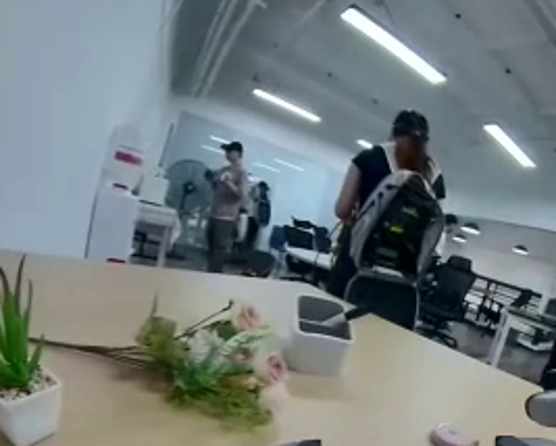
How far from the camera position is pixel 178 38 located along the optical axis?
385.1cm

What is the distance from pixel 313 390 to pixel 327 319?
0.531 feet

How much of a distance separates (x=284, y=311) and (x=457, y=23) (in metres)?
3.718

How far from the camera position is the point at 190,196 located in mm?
4325

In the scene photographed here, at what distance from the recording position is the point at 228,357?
31.8 centimetres

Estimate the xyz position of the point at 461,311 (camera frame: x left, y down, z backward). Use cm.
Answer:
(-202.1, 98.1, -303.5)

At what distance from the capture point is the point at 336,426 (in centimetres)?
30.4

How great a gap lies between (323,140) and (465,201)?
2704mm

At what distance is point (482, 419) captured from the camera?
1.083ft

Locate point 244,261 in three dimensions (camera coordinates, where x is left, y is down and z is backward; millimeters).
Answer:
(270, 302, -2636)

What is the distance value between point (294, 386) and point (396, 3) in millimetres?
3910

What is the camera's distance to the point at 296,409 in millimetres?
332

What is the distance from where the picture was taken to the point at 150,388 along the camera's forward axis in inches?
12.84

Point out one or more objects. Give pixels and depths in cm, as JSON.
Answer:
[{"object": "tape measure", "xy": [455, 438], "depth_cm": 27.0}]

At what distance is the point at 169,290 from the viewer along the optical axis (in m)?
0.698

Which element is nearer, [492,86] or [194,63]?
[492,86]

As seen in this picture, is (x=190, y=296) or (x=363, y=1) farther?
(x=363, y=1)

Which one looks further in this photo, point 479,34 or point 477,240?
point 477,240
